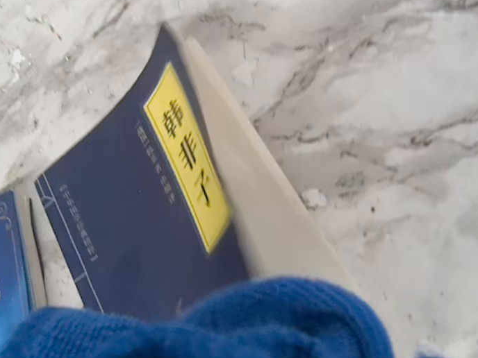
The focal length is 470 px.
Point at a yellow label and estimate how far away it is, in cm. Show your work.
Pixel: (169, 114)
Opposite edges: (157, 84), (222, 234)
Span in the image = √((222 − 157)² + (234 − 84)²) = 163 px
Actual span ≈ 8.4 cm
Distance = focal length × actual span ÷ span in the image = 470 × 8.4 ÷ 163 = 24.2 cm
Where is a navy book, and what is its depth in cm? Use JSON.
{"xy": [133, 198], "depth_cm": 25.7}
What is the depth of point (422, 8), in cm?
24.1
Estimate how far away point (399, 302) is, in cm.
21.6
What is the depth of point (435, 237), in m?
0.217
